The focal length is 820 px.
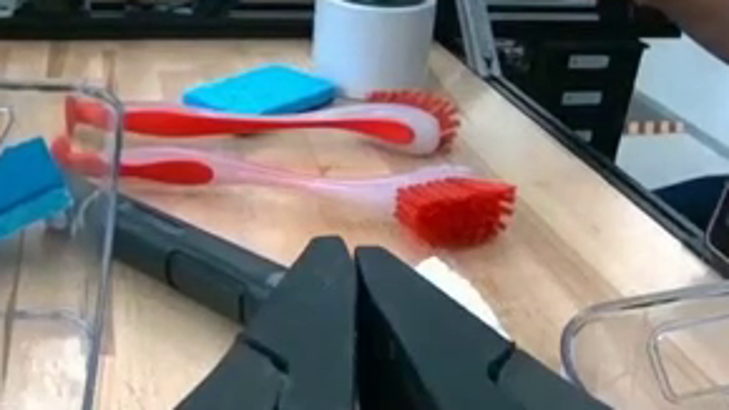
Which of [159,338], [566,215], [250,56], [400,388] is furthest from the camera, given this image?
[250,56]

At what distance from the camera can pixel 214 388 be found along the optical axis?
6.8 centimetres

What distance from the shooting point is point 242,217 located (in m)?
0.478

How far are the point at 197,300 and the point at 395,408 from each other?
1.064 ft

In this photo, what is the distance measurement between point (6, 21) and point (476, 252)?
50.8cm

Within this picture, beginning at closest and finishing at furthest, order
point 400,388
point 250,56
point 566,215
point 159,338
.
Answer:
point 400,388 < point 159,338 < point 566,215 < point 250,56

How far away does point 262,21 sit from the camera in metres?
0.787

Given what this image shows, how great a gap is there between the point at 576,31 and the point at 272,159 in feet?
1.577

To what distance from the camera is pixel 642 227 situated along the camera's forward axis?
515 mm

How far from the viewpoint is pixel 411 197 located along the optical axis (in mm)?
468

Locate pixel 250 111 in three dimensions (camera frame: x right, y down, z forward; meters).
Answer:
(-0.085, -0.069, 0.592)

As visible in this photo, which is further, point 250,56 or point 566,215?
point 250,56

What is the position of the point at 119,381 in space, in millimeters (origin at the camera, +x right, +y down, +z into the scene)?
(-105, 75, 346)

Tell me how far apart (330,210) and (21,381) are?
211 mm

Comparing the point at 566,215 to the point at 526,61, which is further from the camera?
the point at 526,61

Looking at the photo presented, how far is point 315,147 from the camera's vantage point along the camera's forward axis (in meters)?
0.578

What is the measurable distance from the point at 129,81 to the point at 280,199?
0.244 metres

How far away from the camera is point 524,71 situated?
2.978 ft

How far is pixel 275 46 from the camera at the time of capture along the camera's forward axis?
0.771 m

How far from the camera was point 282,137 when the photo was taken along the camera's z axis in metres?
0.585

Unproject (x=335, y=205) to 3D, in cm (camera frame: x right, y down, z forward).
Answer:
(-1.9, -0.1, 49.9)

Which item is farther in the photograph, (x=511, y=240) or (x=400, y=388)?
(x=511, y=240)

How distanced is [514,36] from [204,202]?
51.7 centimetres
